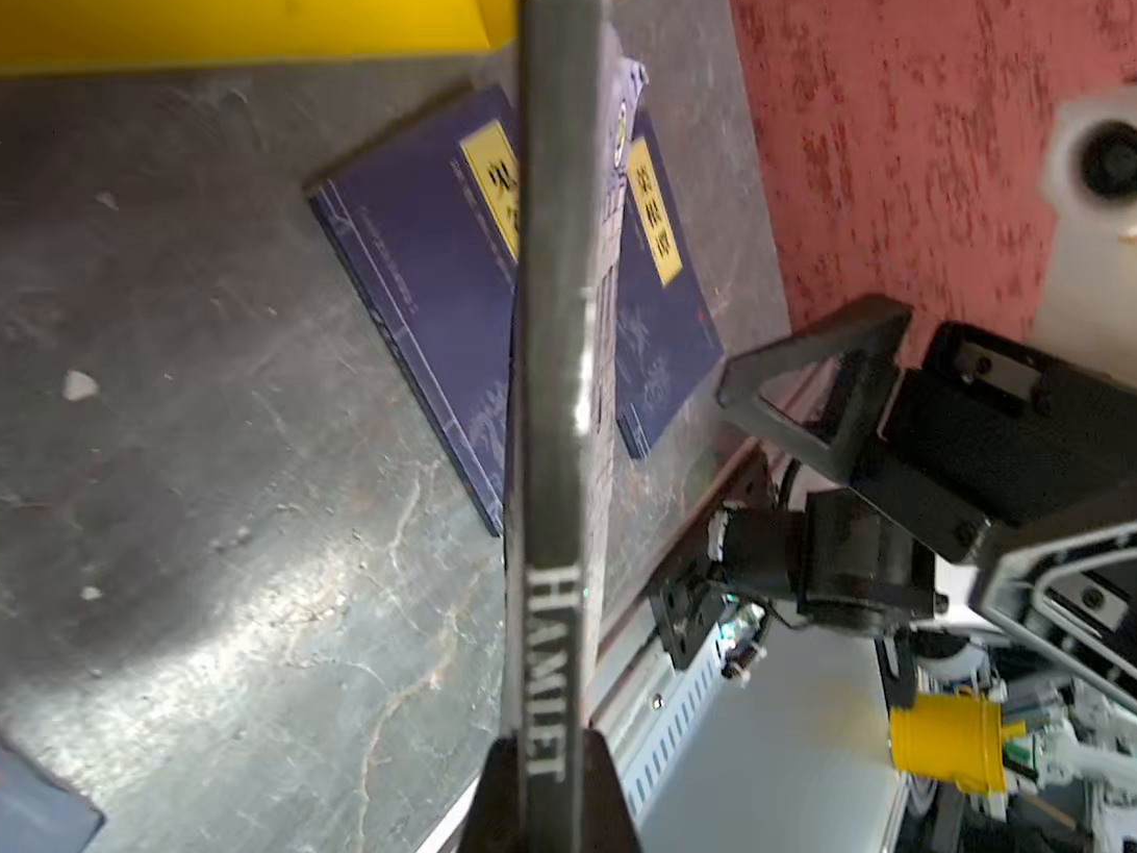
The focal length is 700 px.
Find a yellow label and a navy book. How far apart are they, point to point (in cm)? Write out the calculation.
Yellow label: at (646, 189), depth ≈ 48.3 cm
Navy book: at (417, 210), depth ≈ 33.2 cm
Difference across the image ≈ 13.8 cm
Depth difference = 48.3 - 33.2 = 15.1 cm
Total distance = sqrt(difference across the image^2 + depth difference^2) = sqrt(13.8^2 + 15.1^2) = 20.5 cm
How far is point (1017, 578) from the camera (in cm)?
15.0
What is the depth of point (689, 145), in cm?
56.5
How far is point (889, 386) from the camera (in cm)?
25.7
